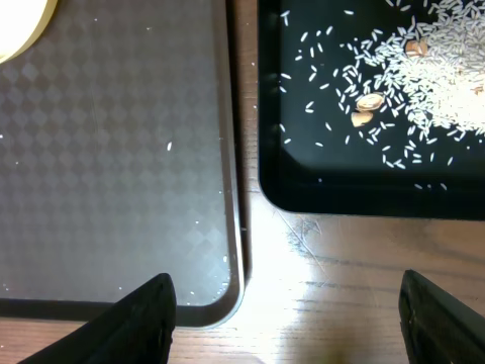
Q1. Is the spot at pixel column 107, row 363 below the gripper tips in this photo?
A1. yes

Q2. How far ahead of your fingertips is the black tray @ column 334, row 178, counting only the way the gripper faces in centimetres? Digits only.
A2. 16.1

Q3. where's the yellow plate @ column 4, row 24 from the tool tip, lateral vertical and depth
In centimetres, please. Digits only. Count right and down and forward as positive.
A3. [-21.5, -7.6, +20.5]

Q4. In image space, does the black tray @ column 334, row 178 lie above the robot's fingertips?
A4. yes

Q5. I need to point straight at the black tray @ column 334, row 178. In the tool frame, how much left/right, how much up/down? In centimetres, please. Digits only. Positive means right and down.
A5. [+4.1, +3.3]

